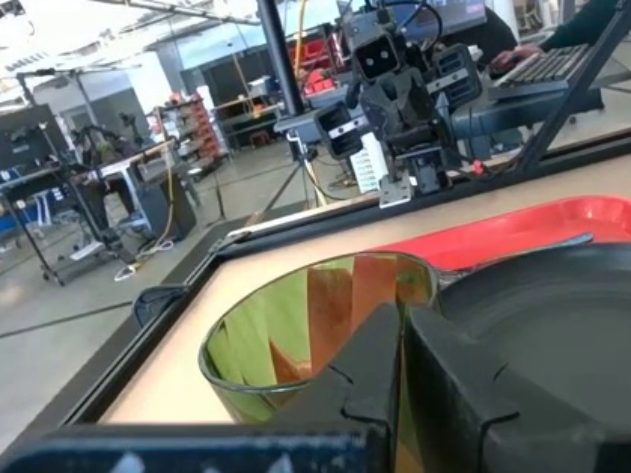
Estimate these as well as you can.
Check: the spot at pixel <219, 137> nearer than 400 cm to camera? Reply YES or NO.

NO

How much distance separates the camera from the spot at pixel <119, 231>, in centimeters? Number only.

567.5

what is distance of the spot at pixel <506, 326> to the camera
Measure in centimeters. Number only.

38.5

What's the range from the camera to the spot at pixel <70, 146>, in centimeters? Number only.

580.4

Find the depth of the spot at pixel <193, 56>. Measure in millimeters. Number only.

6360

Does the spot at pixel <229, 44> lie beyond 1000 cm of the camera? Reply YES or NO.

NO

